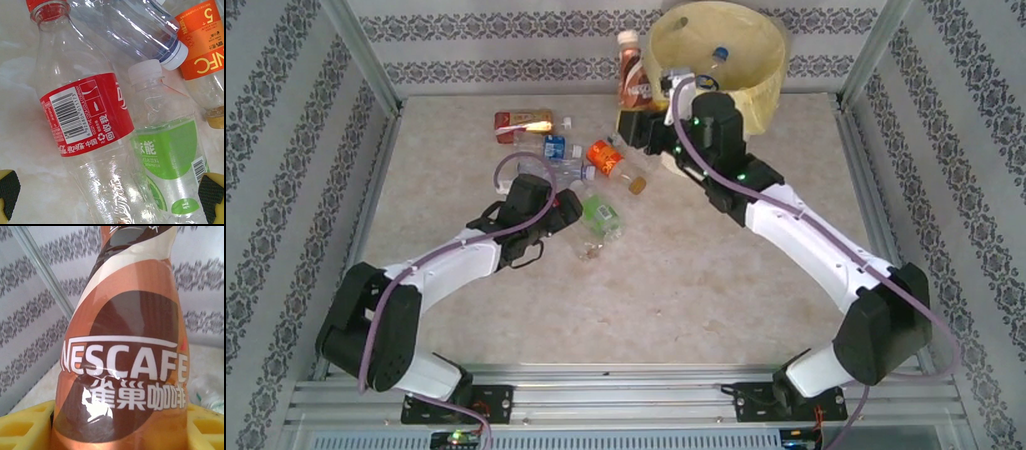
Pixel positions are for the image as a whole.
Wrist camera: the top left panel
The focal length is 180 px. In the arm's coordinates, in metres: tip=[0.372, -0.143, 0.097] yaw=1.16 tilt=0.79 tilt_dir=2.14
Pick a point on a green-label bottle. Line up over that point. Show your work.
Green-label bottle: at (166, 149)
Going straight down, the gripper lands at: (86, 173)
Error right in the image ~ 0.068 m
Error up in the image ~ 0.016 m
Image right, in the arm's axes = (cos(yaw), sin(yaw)) = (cos(1.16), sin(1.16)) = (0.399, 0.917)
Image up, in the arm's axes = (-sin(yaw), cos(yaw)) = (-0.917, 0.399)
Move = error right * image right + error up * image up = 0.068 * (0.399, 0.917) + 0.016 * (-0.917, 0.399) = (0.012, 0.069) m
New position = tip + move = (0.372, -0.143) + (0.012, 0.069) = (0.384, -0.074) m
Distance to move = sqrt(0.012**2 + 0.069**2) = 0.070 m
Lined up before moving (within 0.02 m)? 0.070 >= 0.02, so no
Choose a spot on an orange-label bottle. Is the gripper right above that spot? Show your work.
Orange-label bottle: at (206, 56)
Going straight down, the gripper lands at: (86, 173)
Error right in the image ~ 0.138 m
Error up in the image ~ 0.117 m
Image right, in the arm's axes = (cos(yaw), sin(yaw)) = (cos(1.16), sin(1.16)) = (0.399, 0.917)
Image up, in the arm's axes = (-sin(yaw), cos(yaw)) = (-0.917, 0.399)
Move = error right * image right + error up * image up = 0.138 * (0.399, 0.917) + 0.117 * (-0.917, 0.399) = (-0.052, 0.173) m
New position = tip + move = (0.372, -0.143) + (-0.052, 0.173) = (0.320, 0.030) m
Distance to move = sqrt((-0.052)**2 + 0.173**2) = 0.181 m
Lined up (within 0.02 m)? 0.181 >= 0.02, so no
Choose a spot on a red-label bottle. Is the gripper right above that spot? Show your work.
Red-label bottle: at (84, 114)
Going straight down, the gripper lands at: (86, 173)
Error right in the image ~ -0.006 m
Error up in the image ~ 0.037 m
Image right, in the arm's axes = (cos(yaw), sin(yaw)) = (cos(1.16), sin(1.16)) = (0.399, 0.917)
Image up, in the arm's axes = (-sin(yaw), cos(yaw)) = (-0.917, 0.399)
Move = error right * image right + error up * image up = -0.006 * (0.399, 0.917) + 0.037 * (-0.917, 0.399) = (-0.036, 0.009) m
New position = tip + move = (0.372, -0.143) + (-0.036, 0.009) = (0.336, -0.134) m
Distance to move = sqrt((-0.036)**2 + 0.009**2) = 0.037 m
Lined up (within 0.02 m)? 0.037 >= 0.02, so no
